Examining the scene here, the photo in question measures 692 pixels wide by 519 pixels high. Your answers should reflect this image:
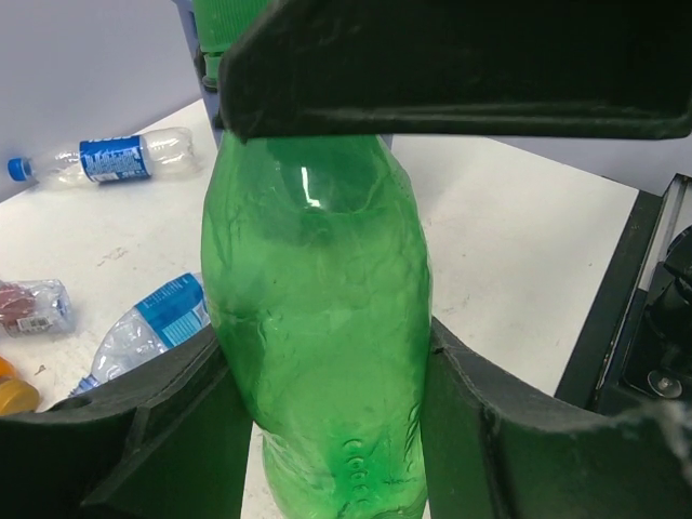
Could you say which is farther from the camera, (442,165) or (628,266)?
(442,165)

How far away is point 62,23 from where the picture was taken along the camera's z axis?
0.603m

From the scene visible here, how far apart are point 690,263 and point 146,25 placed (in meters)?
0.752

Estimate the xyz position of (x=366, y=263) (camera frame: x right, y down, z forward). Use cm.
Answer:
(0.4, 0.1, 9.7)

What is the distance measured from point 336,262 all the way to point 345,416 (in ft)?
0.137

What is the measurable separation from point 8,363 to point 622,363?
0.585 meters

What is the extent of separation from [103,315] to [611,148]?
2.401 feet

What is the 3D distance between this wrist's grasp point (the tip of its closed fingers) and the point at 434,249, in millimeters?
437

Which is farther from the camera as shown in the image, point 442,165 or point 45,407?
point 442,165

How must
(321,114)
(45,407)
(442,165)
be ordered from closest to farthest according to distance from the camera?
(321,114), (45,407), (442,165)

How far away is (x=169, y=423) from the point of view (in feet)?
0.251

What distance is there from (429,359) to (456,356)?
13mm

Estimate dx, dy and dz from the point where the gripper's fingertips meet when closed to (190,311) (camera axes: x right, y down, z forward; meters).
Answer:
(-0.149, 0.033, 0.312)

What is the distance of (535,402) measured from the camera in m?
0.076

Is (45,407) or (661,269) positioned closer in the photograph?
(45,407)

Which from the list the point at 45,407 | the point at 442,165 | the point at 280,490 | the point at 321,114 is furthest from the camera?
the point at 442,165

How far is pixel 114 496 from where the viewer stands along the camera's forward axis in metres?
0.061

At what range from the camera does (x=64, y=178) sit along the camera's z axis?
0.637 meters

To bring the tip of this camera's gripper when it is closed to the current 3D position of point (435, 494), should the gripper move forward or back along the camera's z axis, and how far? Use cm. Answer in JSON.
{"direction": "back", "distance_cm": 4.4}

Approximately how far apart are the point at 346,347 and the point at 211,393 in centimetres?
3.0

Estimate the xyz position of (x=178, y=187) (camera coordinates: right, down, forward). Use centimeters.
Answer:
(-23.0, -9.9, 64.9)

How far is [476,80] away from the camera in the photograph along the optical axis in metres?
0.074

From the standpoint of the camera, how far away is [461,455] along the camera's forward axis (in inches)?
3.10

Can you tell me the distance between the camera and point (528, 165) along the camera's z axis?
0.698 metres

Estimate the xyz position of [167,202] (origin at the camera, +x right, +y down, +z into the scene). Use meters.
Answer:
(-0.238, -0.076, 0.627)

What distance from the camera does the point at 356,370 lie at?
4.21 inches

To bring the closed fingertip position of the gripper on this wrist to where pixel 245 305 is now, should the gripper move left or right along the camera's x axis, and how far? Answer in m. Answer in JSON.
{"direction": "left", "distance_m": 0.018}
